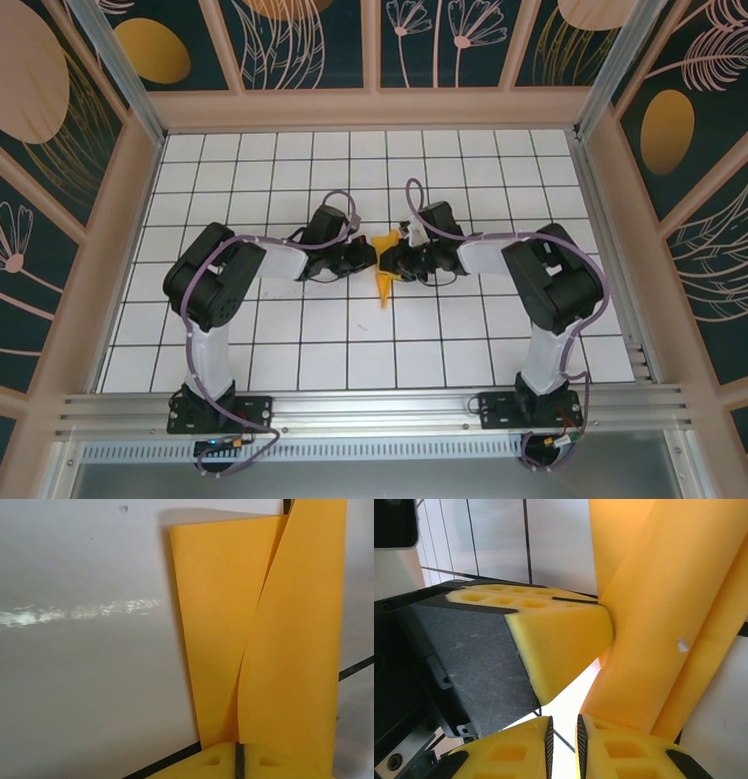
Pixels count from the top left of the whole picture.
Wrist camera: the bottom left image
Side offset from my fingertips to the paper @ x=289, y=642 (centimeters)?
Right 1.5cm
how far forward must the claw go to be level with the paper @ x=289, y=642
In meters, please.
0.025m
